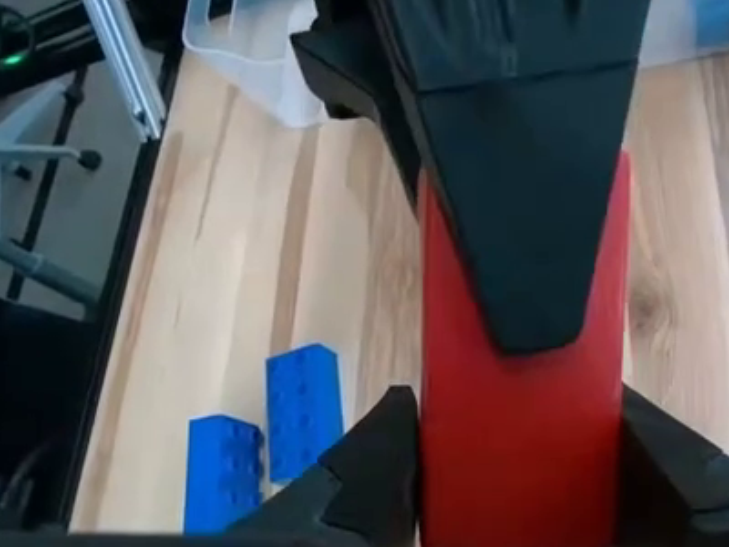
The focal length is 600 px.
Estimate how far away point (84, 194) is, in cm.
187.4
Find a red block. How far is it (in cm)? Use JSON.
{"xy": [522, 412], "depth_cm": 8.4}
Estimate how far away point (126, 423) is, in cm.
35.4
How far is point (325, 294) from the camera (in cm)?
33.0
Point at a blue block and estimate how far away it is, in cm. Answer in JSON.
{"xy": [303, 398], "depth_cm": 28.5}
